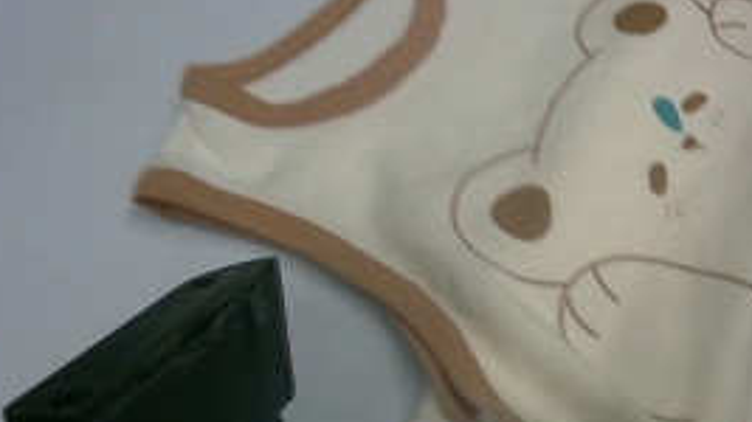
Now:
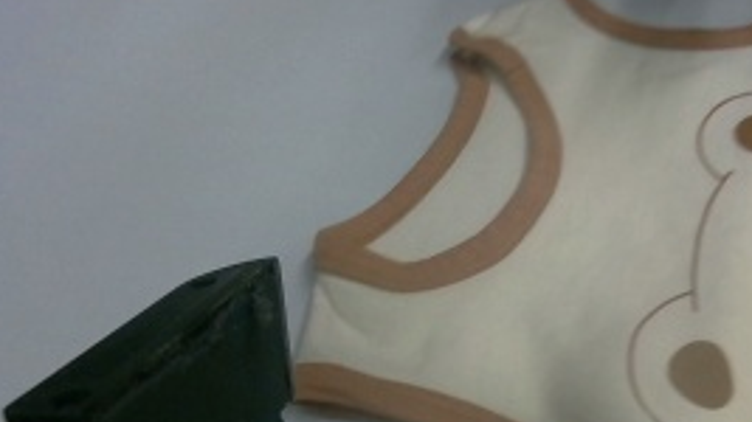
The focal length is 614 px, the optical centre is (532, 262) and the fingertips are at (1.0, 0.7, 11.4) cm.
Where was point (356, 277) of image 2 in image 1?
[222, 108]
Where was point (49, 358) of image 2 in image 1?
out of view
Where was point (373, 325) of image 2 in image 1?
[228, 149]
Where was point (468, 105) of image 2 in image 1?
out of view
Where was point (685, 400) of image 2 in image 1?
[500, 231]
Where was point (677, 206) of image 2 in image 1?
[542, 75]
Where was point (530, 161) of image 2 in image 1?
[411, 29]
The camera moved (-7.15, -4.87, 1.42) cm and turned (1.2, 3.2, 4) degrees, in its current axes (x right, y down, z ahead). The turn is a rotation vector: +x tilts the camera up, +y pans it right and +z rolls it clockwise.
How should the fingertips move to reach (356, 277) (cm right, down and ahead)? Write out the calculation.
In image 1: (222, 108)
Lens distortion: small
Corrected for the turn = (222, 108) rotated by (-1.2, -3.2, -4) degrees = (169, 141)
Shift in x = 169 - 356 = -187 px
Pixels from centre = 169 - 532 = -363 px
Depth = (focal length · move right - pixels from centre · move ahead) / shift = (614 · (-7.15) - (-363) · 1.42) / (-187) = (-4390.1 - (-515.46)) / (-187) = -3874.64 / (-187) = 20.7 cm
Right of the camera = (x - centre x) · depth / focal length = (356 - 532) · 20.7 / 614 = -5.9 cm
Down from the camera = (y - centre y) · depth / focal length = (277 - 262) · 20.7 / 614 = 0.5 cm
From the fingertips = (right, down, depth) - fingertips = (-5.9, 0.5, 20.7) - (1.0, 0.7, 11.4) = (-6.9, -0.2, 9.3) cm
If I closed now, would that point be between the fingertips? no
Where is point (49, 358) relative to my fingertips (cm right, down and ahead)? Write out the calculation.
In image 1: out of view, so can't triangulate
Estimated depth ≈ 18.6 cm
Right of the camera ≈ -14.8 cm
Down from the camera ≈ 3.0 cm
From the fingertips = (right, down, depth) - fingertips = (-14.8, 3.0, 18.6) - (1.0, 0.7, 11.4) = (-15.8, 2.3, 7.2) cm
If I closed now, would that point be between the fingertips? no
